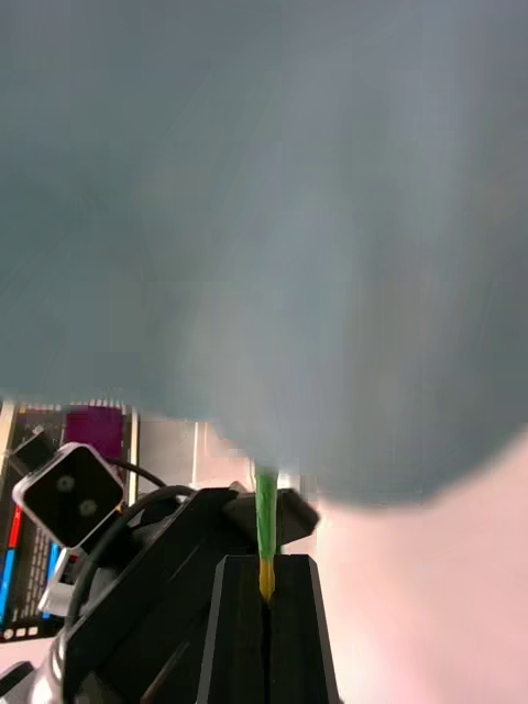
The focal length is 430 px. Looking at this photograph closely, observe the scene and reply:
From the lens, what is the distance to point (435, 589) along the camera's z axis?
1.373ft

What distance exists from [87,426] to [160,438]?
377mm

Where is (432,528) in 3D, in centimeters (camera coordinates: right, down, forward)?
(17.3, 17.4, 42.7)

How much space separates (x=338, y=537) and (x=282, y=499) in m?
0.427

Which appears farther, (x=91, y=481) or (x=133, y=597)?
(x=91, y=481)

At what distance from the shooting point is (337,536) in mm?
576

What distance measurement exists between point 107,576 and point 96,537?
22mm

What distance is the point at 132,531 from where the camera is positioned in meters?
0.247

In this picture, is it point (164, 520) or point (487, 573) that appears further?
point (487, 573)

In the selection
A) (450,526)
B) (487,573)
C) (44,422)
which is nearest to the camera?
(487,573)

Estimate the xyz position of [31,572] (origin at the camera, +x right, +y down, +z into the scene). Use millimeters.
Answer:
(-823, 794, 1550)

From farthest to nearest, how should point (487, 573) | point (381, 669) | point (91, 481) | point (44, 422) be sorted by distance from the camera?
point (44, 422) > point (381, 669) > point (487, 573) > point (91, 481)

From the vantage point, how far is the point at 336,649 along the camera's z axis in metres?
0.555

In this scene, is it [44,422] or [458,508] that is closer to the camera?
[458,508]

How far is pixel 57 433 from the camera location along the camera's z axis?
1.988 m

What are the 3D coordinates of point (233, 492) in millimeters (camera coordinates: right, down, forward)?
(-14, 78, 244)

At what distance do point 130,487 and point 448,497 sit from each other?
1.784 meters

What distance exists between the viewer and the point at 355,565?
1.751ft

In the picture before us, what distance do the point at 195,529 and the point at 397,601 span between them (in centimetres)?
34.6

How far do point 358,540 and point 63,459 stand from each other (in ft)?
1.380

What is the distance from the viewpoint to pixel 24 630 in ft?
4.889

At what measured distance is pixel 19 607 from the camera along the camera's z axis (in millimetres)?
1503

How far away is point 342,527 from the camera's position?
0.564m
